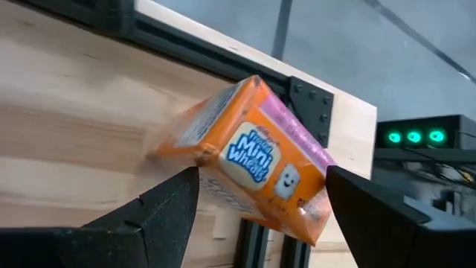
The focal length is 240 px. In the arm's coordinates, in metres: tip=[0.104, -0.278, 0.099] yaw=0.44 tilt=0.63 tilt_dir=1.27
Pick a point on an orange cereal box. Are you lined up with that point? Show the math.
Orange cereal box: at (239, 136)
Where the gripper would land, going straight down: (266, 175)
Offset right in the image ~ -0.019 m
Offset up in the image ~ 0.016 m
Image right, in the arm's axes = (cos(yaw), sin(yaw)) = (cos(0.44), sin(0.44)) = (0.905, 0.426)
Image up, in the arm's axes = (-sin(yaw), cos(yaw)) = (-0.426, 0.905)
Move = offset right * image right + offset up * image up = -0.019 * (0.905, 0.426) + 0.016 * (-0.426, 0.905) = (-0.024, 0.006) m
Target = tip + move = (0.104, -0.278) + (-0.024, 0.006) = (0.080, -0.272) m
Distance to move = sqrt((-0.024)**2 + 0.006**2) = 0.025 m
Lined up (within 0.02 m)? 0.025 >= 0.02, so no
